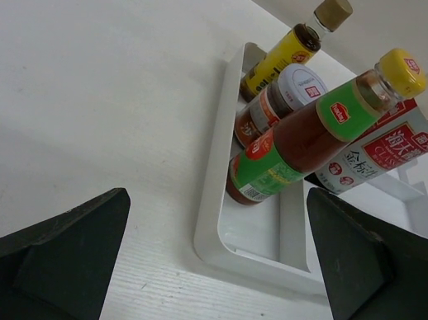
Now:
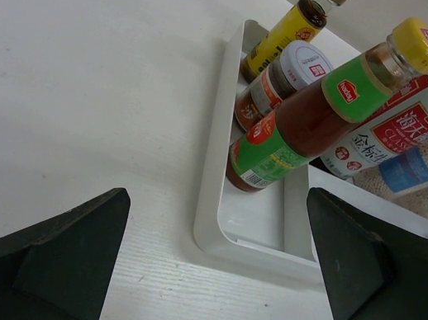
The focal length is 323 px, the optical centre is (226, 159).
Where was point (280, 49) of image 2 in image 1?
[277, 71]
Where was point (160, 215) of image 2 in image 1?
[163, 226]
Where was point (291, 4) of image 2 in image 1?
[288, 28]
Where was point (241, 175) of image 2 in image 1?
[240, 188]
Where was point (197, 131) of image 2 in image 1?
[199, 146]
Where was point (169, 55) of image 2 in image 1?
[173, 74]
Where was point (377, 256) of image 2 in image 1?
on the gripper
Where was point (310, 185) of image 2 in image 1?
[305, 199]
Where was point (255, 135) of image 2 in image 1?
[254, 151]
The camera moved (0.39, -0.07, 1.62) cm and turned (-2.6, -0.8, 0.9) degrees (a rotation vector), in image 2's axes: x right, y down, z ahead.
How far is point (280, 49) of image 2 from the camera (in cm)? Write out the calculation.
In image 1: (277, 71)
Lens distortion: small
Without the rotation = (277, 71) rotated by (2.6, 0.8, -0.9) degrees = (281, 54)
Disparity in y = 54 - 49 = 5 px, too small to triangulate
Depth by eye ≈ 33.6 cm
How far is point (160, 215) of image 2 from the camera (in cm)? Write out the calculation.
In image 1: (163, 226)
Lens distortion: small
Without the rotation = (163, 226) rotated by (2.6, 0.8, -0.9) degrees = (169, 212)
Disparity in x = 169 - 160 = 9 px, too small to triangulate
Depth by eye ≈ 25.8 cm
